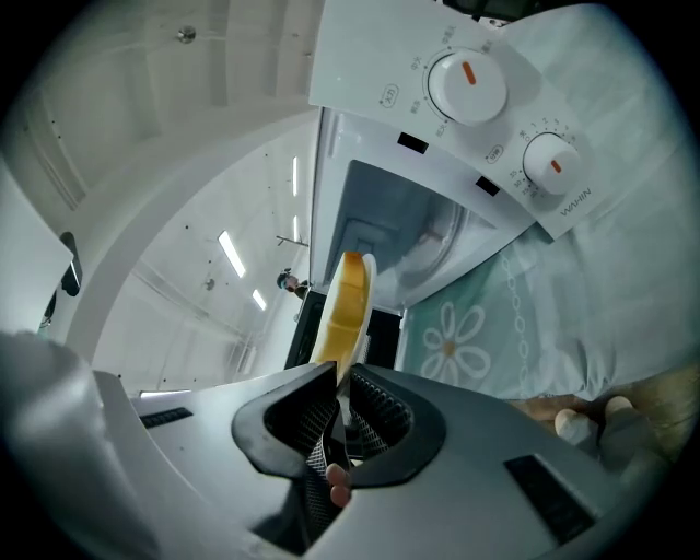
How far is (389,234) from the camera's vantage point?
49.8cm

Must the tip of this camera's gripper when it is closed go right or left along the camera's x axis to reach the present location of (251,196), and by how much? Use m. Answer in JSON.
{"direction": "left", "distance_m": 2.280}

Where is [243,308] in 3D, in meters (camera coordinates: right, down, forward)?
(-3.067, 0.826, 4.421)

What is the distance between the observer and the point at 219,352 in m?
3.579

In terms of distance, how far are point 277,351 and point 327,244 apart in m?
5.607

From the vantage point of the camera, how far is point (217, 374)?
3495 millimetres

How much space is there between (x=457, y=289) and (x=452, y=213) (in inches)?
4.91

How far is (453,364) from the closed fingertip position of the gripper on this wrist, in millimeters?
206

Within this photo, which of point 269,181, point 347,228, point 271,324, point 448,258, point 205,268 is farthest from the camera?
point 271,324

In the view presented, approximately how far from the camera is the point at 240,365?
4.303m

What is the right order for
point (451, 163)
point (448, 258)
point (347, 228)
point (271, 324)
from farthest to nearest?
point (271, 324) → point (347, 228) → point (448, 258) → point (451, 163)

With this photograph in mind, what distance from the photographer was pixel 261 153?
304.3 cm

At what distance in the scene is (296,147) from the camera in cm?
381.8

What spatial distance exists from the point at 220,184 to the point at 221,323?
3.249 meters

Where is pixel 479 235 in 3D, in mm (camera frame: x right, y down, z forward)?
(169, -58, 173)

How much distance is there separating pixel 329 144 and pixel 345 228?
0.352 m

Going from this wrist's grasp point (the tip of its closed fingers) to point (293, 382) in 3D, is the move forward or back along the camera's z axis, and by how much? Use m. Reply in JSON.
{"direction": "back", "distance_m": 0.031}

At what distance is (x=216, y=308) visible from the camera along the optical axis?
3.334m

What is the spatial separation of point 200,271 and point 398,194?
3794 mm

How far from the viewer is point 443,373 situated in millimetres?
218

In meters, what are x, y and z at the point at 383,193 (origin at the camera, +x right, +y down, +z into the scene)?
(0.098, -0.235, 0.404)

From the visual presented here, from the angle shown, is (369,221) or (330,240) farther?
(369,221)

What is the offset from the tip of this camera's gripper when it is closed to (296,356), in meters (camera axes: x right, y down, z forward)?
(-0.096, 0.102, 0.212)

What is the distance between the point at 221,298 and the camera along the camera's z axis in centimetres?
347.4

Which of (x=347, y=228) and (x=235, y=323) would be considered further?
(x=235, y=323)

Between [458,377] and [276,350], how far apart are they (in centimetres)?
567.5

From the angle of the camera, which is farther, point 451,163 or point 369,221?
point 369,221
